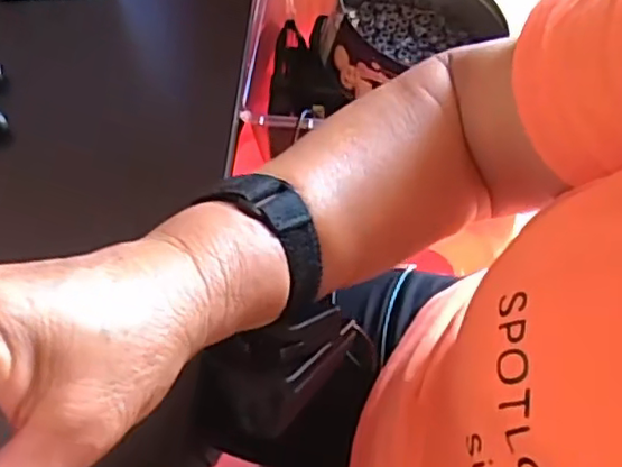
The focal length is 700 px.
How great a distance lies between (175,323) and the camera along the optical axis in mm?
243

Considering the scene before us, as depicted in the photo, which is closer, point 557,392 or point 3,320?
point 3,320

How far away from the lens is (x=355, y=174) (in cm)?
32.0

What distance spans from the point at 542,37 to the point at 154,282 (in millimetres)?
187

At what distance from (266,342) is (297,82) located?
489 millimetres

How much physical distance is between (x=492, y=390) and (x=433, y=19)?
648 millimetres

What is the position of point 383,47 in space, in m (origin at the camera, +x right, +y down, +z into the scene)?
(0.080, -0.209, 0.775)

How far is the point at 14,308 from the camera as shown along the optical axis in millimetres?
202

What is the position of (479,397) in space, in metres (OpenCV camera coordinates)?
(0.056, 0.054, 0.258)

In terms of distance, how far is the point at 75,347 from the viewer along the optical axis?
0.694 ft

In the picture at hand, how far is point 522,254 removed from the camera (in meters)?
0.273

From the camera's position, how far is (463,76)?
0.349 metres

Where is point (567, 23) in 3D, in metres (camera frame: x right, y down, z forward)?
(0.103, -0.086, 0.285)

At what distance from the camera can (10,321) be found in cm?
20.0

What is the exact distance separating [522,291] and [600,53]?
0.093m

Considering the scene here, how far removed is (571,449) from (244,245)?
0.418ft

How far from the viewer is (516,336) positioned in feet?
0.816

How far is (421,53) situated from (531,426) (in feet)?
1.996

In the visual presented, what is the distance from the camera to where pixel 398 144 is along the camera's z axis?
1.091 ft
